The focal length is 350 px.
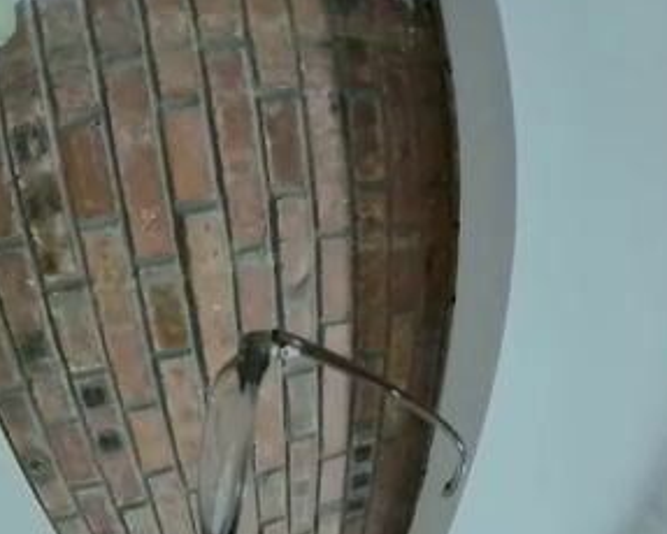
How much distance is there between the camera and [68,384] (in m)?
0.337

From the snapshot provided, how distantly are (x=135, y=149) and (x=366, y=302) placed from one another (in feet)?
1.195

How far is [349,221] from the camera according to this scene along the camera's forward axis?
0.501 m

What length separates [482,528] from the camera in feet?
1.823

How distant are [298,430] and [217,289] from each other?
0.265 metres

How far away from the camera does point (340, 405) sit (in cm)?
54.0

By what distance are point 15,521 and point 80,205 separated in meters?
0.427

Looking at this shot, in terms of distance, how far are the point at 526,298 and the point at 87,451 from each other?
0.626m

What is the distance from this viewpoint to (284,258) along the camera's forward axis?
463 mm

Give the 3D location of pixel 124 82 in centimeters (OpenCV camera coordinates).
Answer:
(-21.4, -22.5, 35.3)

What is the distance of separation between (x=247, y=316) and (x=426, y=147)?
35.6 centimetres

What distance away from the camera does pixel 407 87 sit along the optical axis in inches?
20.66

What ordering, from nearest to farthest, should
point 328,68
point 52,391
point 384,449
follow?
point 52,391
point 328,68
point 384,449

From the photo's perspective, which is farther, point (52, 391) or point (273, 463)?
point (273, 463)

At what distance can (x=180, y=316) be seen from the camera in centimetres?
40.3

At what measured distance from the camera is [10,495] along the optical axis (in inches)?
9.97

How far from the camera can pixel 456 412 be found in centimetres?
54.5

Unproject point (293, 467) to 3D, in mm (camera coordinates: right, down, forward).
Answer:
(-51, 332, 523)

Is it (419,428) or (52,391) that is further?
(419,428)

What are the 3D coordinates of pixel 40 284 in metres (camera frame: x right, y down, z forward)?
(-0.328, -0.002, 0.317)

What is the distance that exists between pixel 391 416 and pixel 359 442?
7.3cm

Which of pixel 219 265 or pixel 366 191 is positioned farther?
pixel 366 191

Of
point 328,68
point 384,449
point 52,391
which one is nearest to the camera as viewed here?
point 52,391
